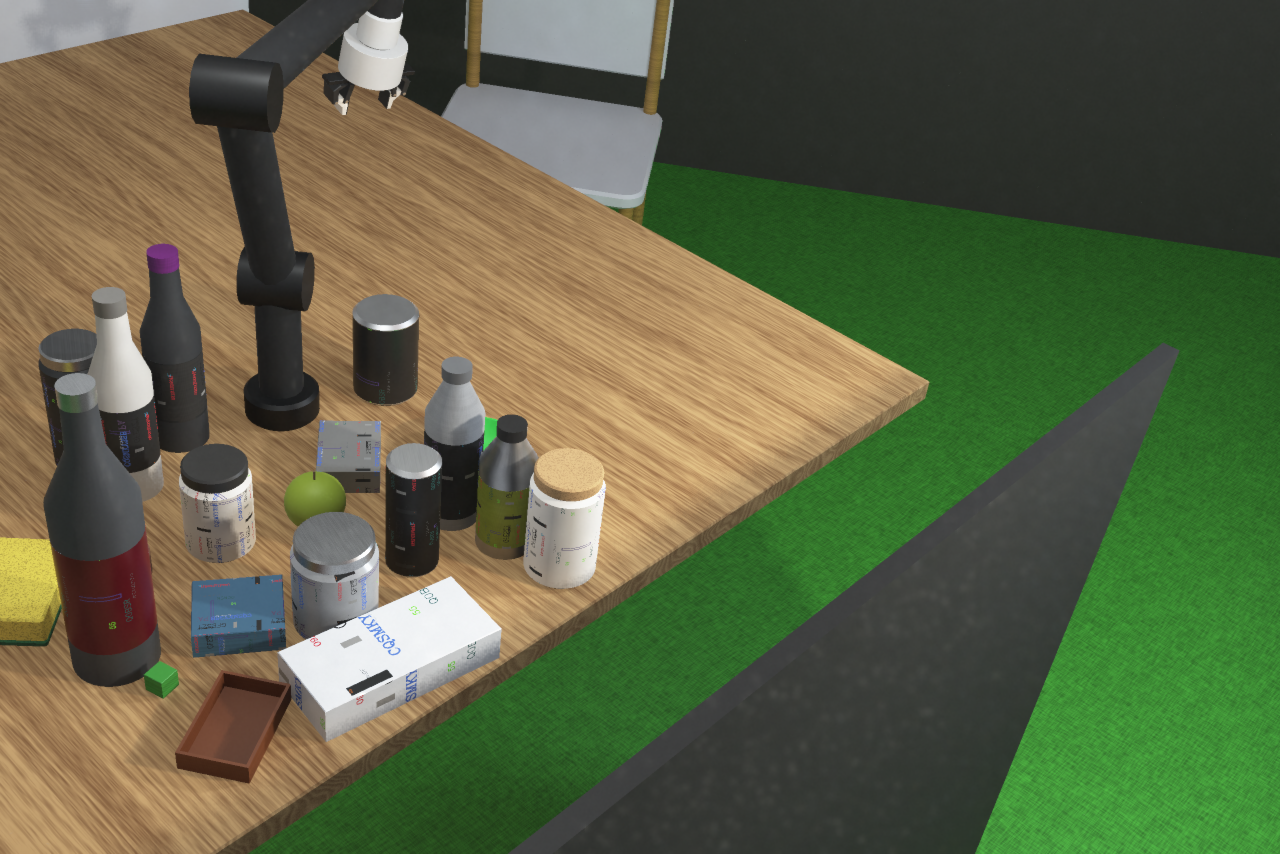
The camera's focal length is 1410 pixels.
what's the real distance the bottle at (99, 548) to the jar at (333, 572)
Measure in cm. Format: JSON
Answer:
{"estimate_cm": 20}
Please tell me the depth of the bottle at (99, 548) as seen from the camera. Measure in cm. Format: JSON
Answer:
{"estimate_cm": 115}
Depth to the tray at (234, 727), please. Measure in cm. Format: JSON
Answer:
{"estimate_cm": 122}
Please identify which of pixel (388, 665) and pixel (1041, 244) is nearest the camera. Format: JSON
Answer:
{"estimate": "pixel (388, 665)"}
